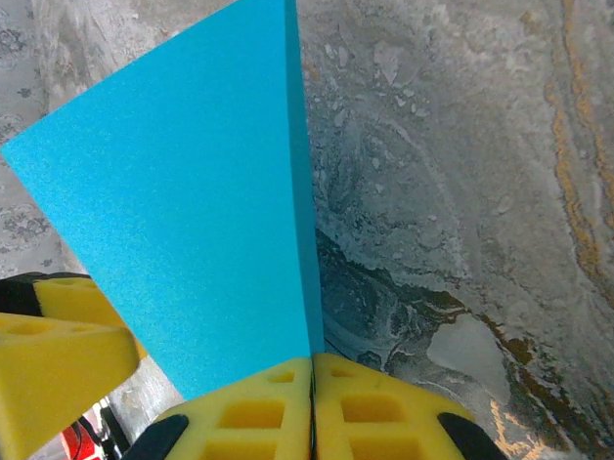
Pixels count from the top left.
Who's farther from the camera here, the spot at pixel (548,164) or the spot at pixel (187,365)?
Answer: the spot at pixel (187,365)
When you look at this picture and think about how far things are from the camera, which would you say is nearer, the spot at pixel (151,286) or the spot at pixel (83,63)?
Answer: the spot at pixel (151,286)
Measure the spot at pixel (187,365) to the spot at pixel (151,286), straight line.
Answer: 29 mm
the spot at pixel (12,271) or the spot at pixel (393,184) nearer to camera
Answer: the spot at pixel (393,184)
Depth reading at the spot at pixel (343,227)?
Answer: 117 mm
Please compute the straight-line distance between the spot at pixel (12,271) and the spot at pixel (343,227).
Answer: 569 mm
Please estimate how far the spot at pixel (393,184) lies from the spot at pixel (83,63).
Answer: 306 mm
